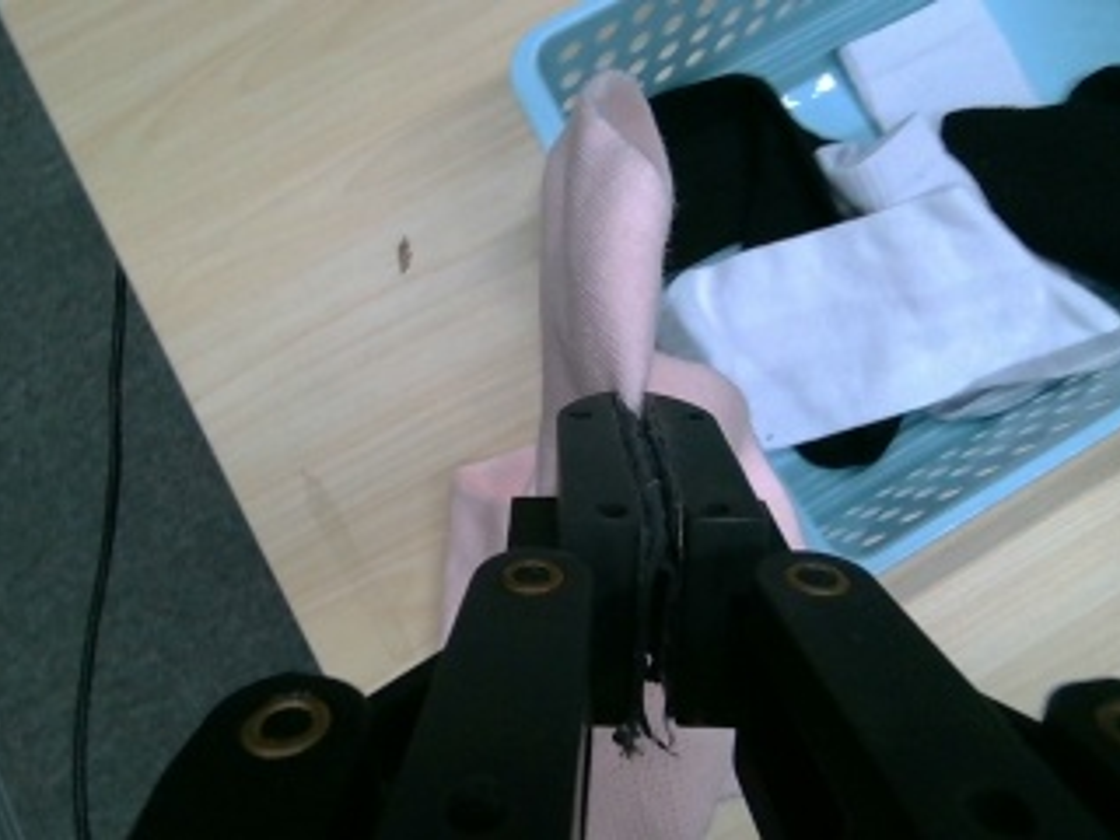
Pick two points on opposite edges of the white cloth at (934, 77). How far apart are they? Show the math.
Physical size ~ 7.0 cm
Edge pixels: (868, 109), (1007, 42)
Size in the image = sqrt((1007 - 868)**2 + (109 - 42)**2) = 154 px
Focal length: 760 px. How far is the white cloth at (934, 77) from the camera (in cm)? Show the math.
Distance from the camera = focal length * physical size / size in the image = 760 * 7.0 / 154 = 34.5 cm
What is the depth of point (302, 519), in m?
0.32
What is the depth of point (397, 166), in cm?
33.9
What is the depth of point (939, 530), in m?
0.23
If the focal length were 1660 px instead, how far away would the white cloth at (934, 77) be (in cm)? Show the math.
Distance from the camera = focal length * physical size / size in the image = 1660 * 7.0 / 154 = 75.5 cm
